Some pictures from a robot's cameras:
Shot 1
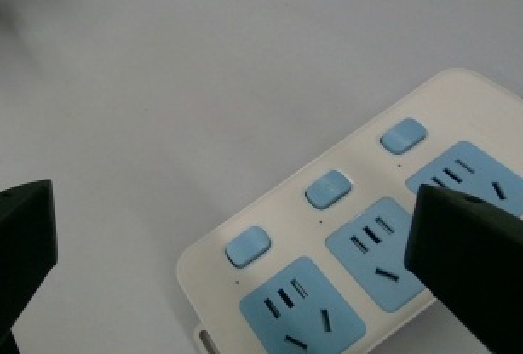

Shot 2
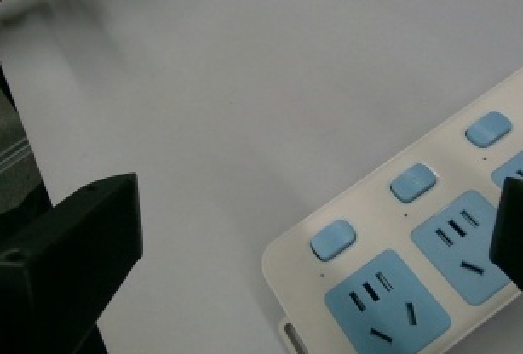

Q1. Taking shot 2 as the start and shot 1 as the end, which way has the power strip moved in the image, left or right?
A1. left

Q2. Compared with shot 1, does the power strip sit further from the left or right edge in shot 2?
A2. left

